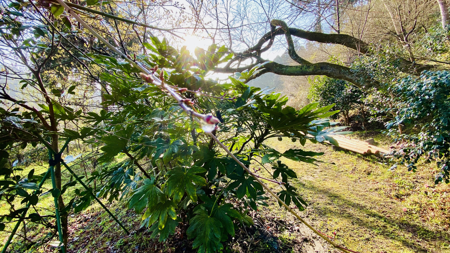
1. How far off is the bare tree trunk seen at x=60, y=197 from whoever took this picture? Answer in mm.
1202 millimeters
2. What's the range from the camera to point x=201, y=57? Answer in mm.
1305 millimeters
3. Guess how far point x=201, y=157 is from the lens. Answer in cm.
124.4 centimeters
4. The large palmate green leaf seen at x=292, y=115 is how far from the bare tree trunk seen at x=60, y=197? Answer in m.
1.452 meters
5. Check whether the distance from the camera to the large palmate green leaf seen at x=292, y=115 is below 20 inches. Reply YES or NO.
NO
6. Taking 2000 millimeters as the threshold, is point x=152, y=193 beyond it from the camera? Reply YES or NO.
NO
